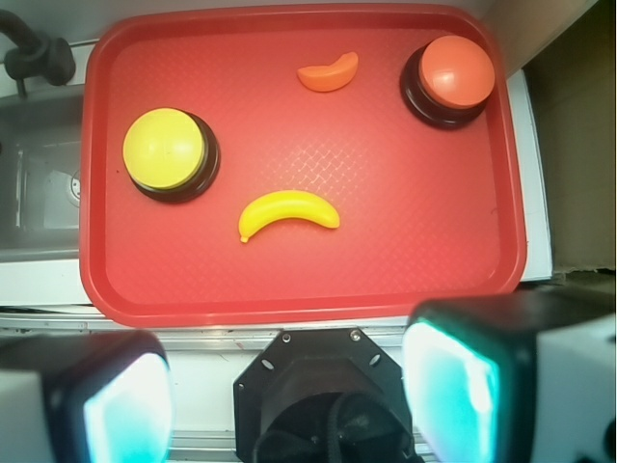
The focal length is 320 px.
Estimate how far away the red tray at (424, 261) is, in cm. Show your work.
Real size ~ 41.4 cm
Opposite edges: (81, 172), (516, 154)
Size in the image = sqrt((516 - 81)**2 + (172 - 154)**2) = 435 px
Distance = focal length * real size / size in the image = 320 * 41.4 / 435 = 30.5 cm
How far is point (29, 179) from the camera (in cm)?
31.2
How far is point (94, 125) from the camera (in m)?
0.29
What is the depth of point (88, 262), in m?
0.28
